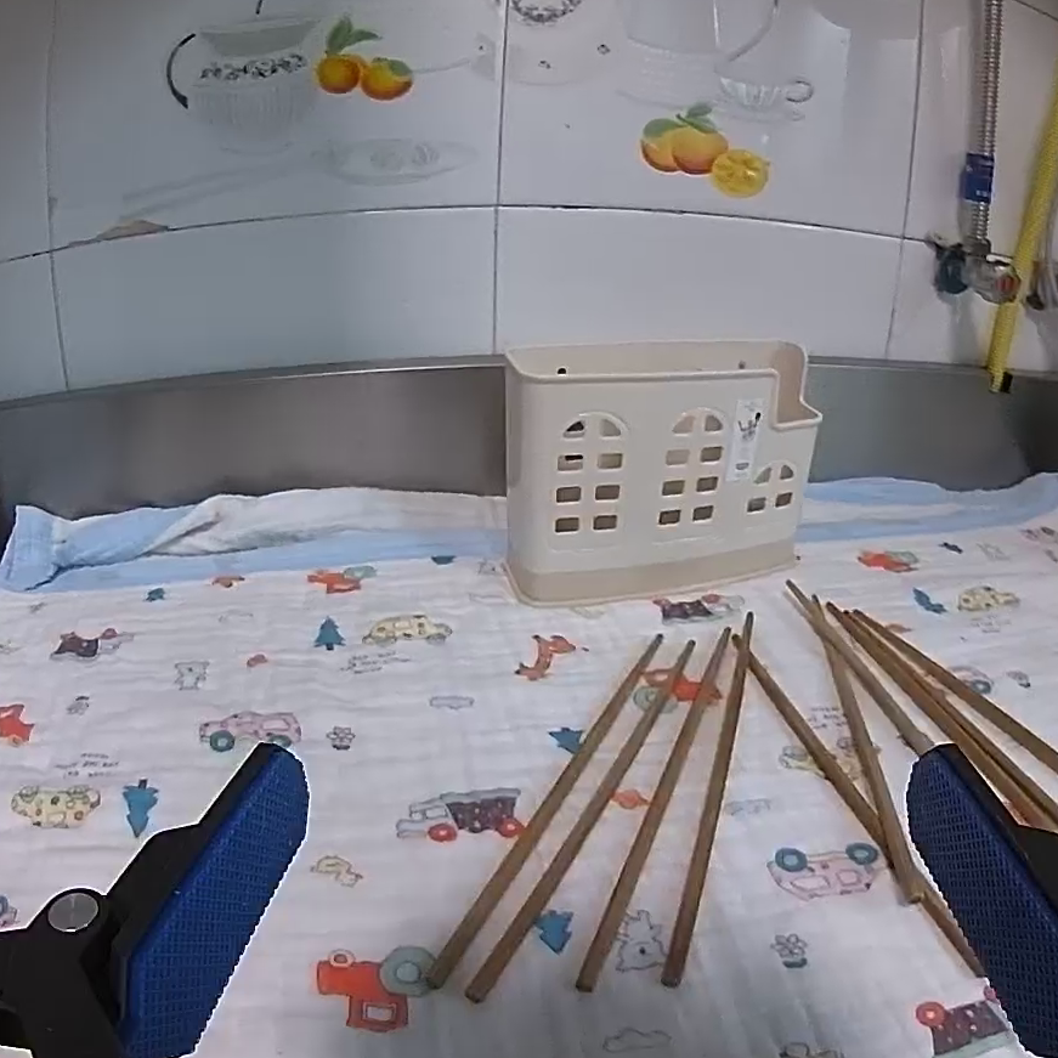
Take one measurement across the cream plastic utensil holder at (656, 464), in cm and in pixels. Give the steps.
True span ≈ 15.5 cm
Edge pixels: (660, 344), (666, 594)
Span in the image = √((666 - 660)² + (594 - 344)²) = 250 px
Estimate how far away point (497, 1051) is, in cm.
20.5
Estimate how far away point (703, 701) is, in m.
0.369
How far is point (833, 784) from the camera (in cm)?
32.3
